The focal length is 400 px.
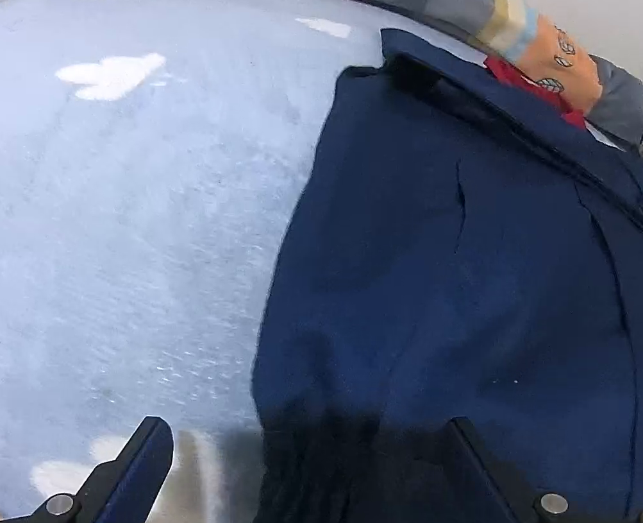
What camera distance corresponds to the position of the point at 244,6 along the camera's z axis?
44.2 centimetres

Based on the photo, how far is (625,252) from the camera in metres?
0.295

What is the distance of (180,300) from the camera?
0.157 m

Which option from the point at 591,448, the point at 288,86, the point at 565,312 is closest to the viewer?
the point at 591,448

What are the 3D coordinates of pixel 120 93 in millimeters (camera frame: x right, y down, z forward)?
(-141, -126, 242)

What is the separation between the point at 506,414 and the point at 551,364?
1.99 inches

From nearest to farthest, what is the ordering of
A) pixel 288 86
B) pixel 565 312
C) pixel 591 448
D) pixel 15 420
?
1. pixel 15 420
2. pixel 591 448
3. pixel 565 312
4. pixel 288 86

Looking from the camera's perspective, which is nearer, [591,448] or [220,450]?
[220,450]

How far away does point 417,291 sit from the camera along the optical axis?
7.29 inches

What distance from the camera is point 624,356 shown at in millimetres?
205

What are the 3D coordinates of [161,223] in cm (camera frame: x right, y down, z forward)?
(-7.5, -2.0, 17.8)

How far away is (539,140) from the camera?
34.0 centimetres

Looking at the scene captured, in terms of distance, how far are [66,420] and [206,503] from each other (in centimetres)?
5.9

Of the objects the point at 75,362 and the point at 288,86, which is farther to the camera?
the point at 288,86

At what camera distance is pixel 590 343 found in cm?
20.3

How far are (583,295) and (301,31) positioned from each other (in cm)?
39.6

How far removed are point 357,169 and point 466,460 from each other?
0.597ft

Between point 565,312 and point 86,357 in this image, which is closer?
point 86,357

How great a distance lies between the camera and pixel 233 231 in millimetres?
187

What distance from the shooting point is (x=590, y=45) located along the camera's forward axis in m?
0.949

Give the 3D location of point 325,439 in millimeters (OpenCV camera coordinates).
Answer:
(2, 65, 134)

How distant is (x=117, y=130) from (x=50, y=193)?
6.5 centimetres

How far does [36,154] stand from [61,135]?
0.074ft
